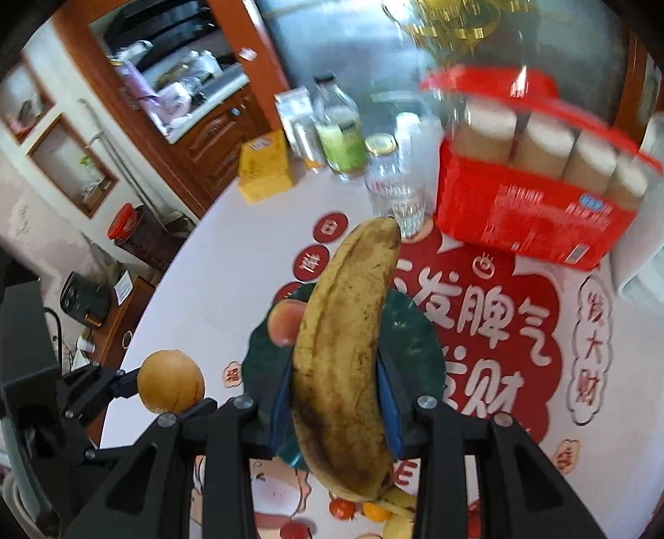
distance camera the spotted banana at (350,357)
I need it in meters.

Roughly 0.094m

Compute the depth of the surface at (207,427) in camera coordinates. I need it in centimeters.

Roughly 6.5cm

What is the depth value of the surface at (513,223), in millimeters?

Roughly 256mm

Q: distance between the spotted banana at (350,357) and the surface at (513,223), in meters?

Roughly 0.281m

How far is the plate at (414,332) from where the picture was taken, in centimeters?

Roughly 27.8cm

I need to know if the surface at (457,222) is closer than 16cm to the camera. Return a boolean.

False

